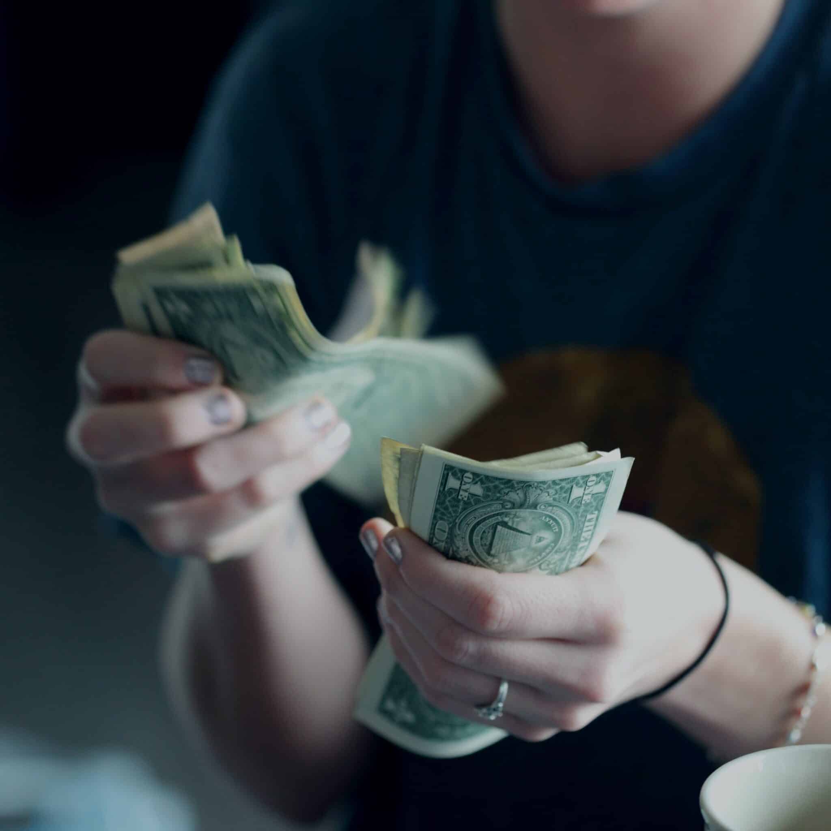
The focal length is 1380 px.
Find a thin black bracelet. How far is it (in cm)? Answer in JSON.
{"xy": [712, 639], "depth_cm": 44.4}
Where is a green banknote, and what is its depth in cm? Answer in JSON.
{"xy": [299, 355], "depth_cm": 43.4}
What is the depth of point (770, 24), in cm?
56.1
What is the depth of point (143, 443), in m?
0.47
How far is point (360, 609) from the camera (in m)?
0.60
